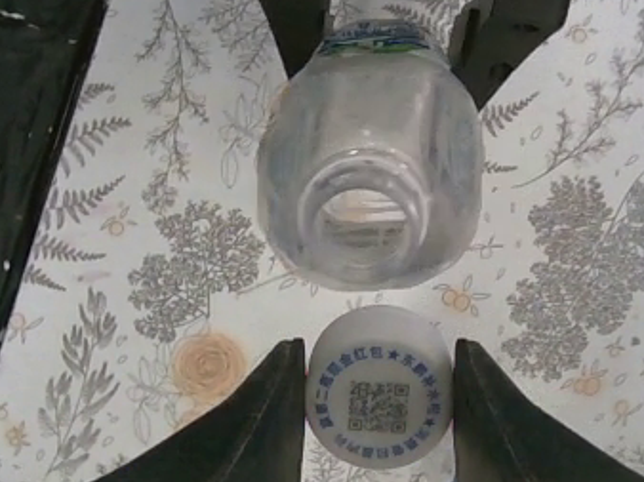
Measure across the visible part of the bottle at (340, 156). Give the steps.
Real size ~ 6.3 cm
Edge pixels: (258, 156), (481, 156)
Size in the image = 481 - 258 = 223 px
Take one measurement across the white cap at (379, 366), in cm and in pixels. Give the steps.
Real size ~ 3.0 cm
Edge pixels: (379, 305), (379, 467)
Size in the image = 467 - 305 = 162 px
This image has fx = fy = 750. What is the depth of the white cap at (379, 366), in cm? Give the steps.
Distance = focal length * real size / size in the image = 750 * 3.0 / 162 = 13.9 cm
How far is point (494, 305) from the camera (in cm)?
43.2
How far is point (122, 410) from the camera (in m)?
0.412
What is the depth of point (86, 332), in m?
0.404
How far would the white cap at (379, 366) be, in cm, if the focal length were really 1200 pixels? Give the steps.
Distance = focal length * real size / size in the image = 1200 * 3.0 / 162 = 22.2 cm
